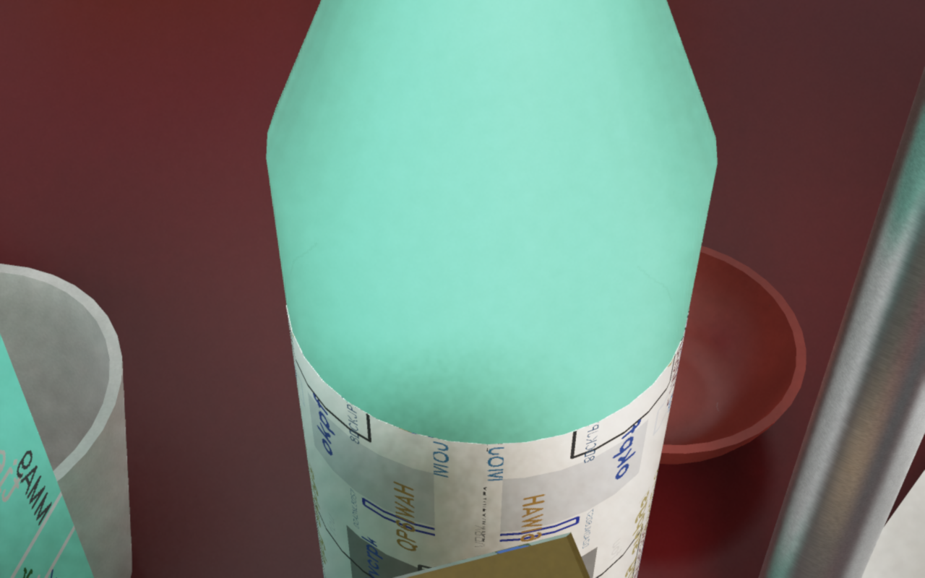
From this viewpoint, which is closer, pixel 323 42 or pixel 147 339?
pixel 323 42

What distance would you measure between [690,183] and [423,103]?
4.7cm

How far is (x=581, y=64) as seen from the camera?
0.583 feet

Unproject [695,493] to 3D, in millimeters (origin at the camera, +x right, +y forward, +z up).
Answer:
(71, 388, -63)

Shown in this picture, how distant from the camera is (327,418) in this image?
9.11 inches

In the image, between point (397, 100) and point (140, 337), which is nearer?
point (397, 100)

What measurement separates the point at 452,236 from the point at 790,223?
1.029 feet

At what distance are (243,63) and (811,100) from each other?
0.240 m

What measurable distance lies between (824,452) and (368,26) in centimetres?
13.0

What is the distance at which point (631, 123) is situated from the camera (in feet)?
0.608

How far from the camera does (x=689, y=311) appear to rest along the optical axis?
0.426 metres

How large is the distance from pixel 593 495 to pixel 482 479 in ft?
0.082

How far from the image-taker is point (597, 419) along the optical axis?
21.7 cm

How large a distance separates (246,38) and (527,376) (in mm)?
387

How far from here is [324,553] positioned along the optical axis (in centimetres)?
28.1

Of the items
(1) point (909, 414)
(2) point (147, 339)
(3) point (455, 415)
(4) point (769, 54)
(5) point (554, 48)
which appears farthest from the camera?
(4) point (769, 54)

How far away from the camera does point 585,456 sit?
0.223 metres

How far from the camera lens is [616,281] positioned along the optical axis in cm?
19.3

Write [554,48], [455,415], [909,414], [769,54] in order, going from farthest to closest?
[769,54]
[909,414]
[455,415]
[554,48]

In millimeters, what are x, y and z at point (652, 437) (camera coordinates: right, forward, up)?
(36, 240, -28)

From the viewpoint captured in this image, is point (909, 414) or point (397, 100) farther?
point (909, 414)

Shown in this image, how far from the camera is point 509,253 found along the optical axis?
18.6 centimetres

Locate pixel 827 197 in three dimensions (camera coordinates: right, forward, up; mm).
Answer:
(139, 483, 35)
